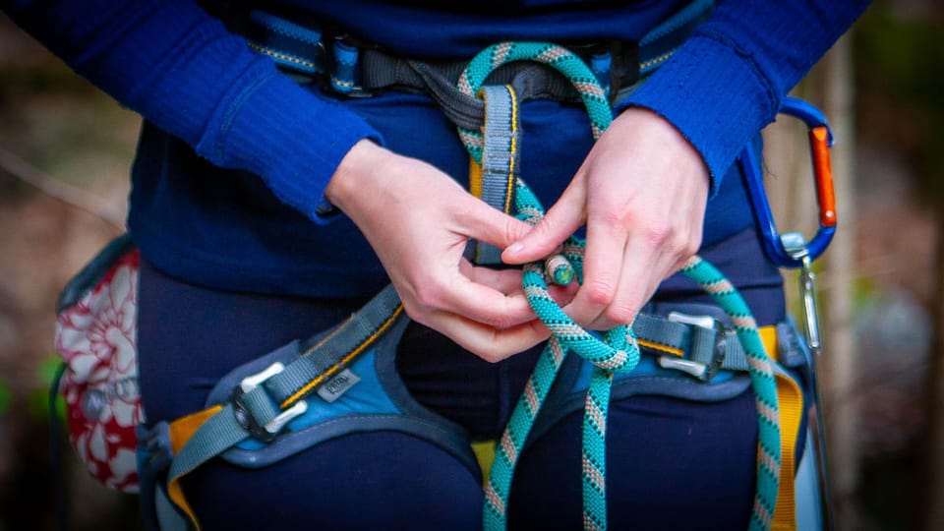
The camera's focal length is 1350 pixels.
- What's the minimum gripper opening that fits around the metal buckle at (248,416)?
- Around 39 mm.
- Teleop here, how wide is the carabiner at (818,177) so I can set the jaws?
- Around 52 mm.
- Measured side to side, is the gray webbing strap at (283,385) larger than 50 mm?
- No.
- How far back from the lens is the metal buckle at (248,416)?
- Around 733 mm.
